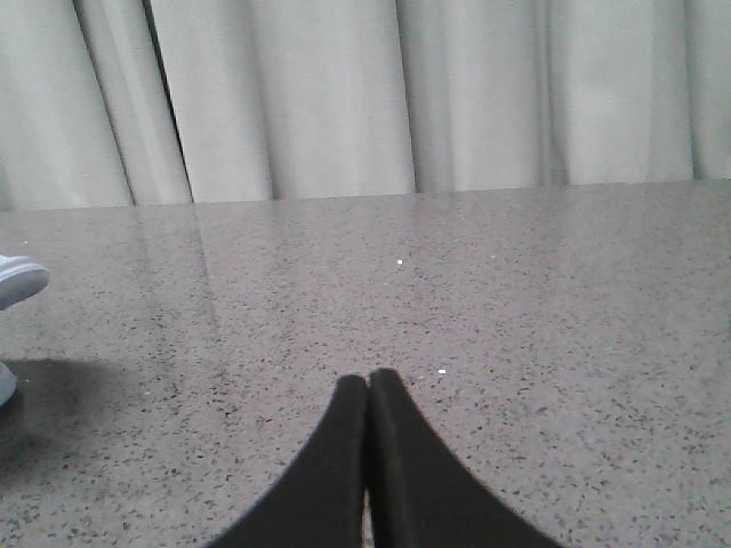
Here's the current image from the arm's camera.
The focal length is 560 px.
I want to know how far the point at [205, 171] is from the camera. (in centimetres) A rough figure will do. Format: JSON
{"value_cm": 65}
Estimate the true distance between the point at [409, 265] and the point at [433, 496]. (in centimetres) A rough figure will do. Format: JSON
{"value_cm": 37}
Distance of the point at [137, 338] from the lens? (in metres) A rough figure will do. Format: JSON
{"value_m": 0.36}
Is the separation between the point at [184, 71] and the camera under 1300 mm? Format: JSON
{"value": true}
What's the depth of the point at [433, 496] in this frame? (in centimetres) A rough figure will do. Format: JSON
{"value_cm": 7}
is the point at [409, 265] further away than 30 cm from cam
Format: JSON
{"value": true}
